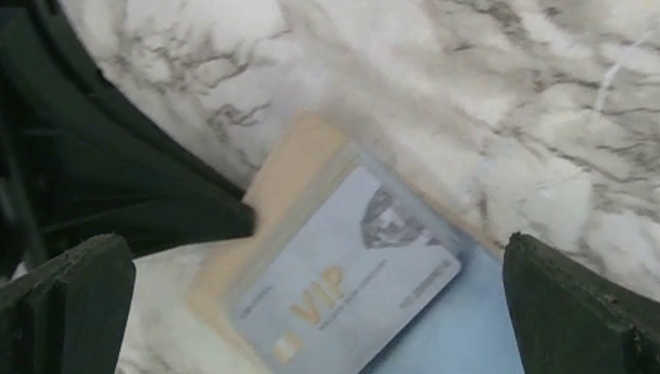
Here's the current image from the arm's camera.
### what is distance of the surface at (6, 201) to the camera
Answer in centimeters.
22.1 cm, roughly.

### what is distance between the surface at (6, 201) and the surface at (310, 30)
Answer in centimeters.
Somewhere around 14.4 cm.

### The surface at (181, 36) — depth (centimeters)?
Depth: 32.6 cm.

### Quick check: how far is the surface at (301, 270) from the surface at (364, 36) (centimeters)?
Straight line: 10.3 cm.

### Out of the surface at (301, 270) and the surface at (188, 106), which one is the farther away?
The more distant is the surface at (188, 106).

